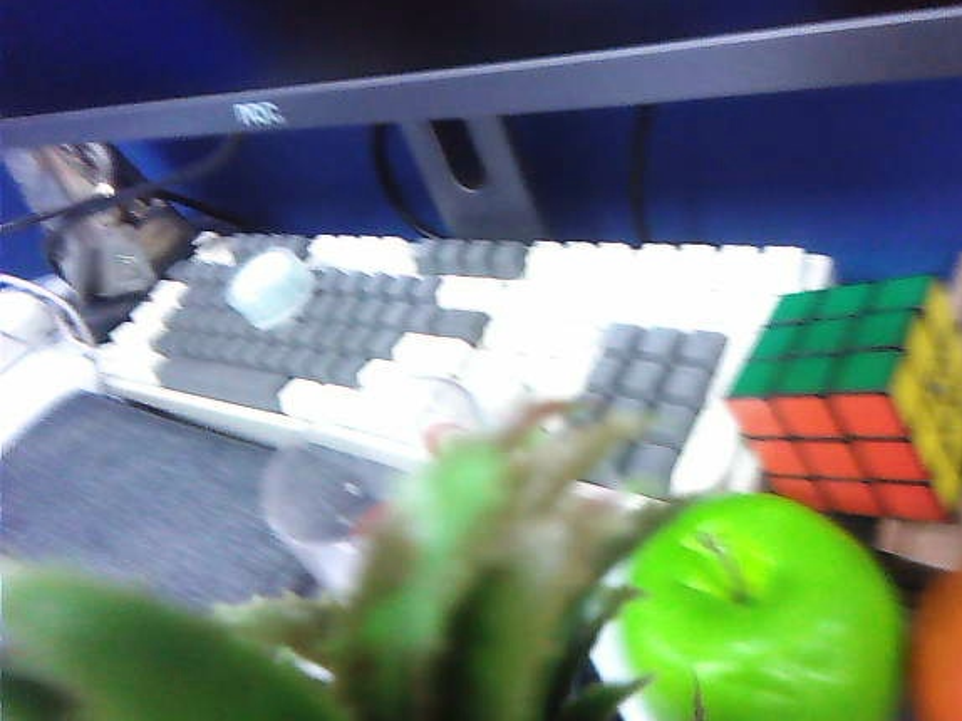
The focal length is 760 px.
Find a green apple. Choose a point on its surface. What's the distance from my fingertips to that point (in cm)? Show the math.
Where the fingertips would meet: at (474, 666), depth ≈ 9.6 cm
Green apple: at (765, 607), depth ≈ 20.7 cm
Forward = object depth − fingertip depth = 20.7 − 9.6 = 11.1 cm
Right of the fingertips ≈ 6.8 cm
Down from the fingertips ≈ 2.7 cm
Total distance = √(forward² + right² + down²) = √(11.1² + 6.8² + 2.7²) = 13.3 cm
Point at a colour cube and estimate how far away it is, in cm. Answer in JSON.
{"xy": [855, 396], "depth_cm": 23.2}
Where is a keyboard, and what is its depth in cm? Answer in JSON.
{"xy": [605, 326], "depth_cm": 34.3}
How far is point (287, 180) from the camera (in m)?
0.55
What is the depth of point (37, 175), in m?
0.51
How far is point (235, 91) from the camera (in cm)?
29.4
